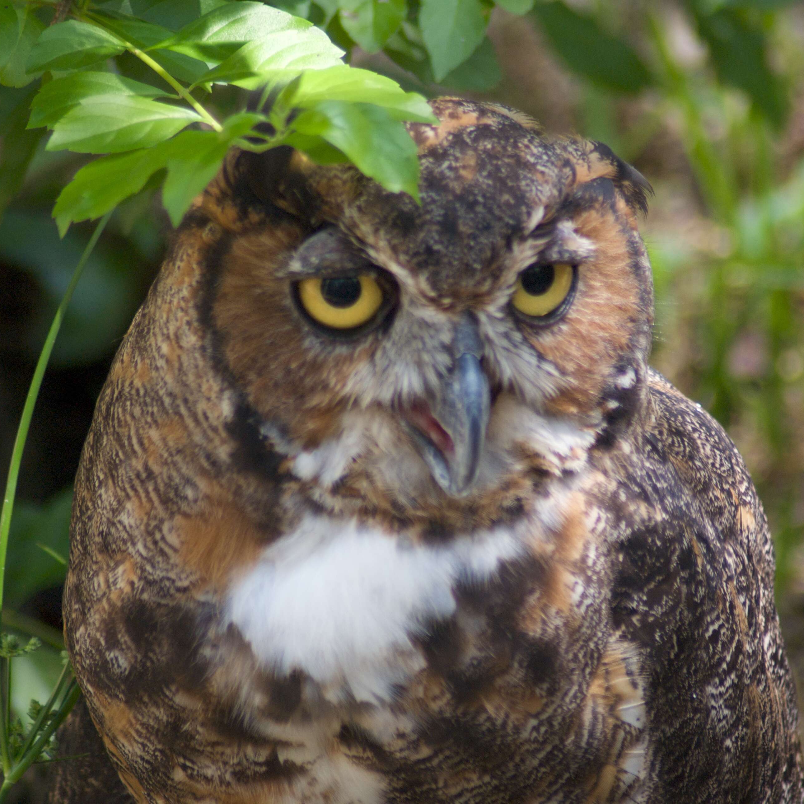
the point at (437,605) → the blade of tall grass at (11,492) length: 11 cm
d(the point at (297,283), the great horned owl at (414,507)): 7 cm
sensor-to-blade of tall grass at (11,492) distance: 42 cm
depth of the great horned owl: 41 cm
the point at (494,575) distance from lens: 41 cm
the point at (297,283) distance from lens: 38 cm
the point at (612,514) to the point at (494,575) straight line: 4 cm
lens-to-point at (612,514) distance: 42 cm
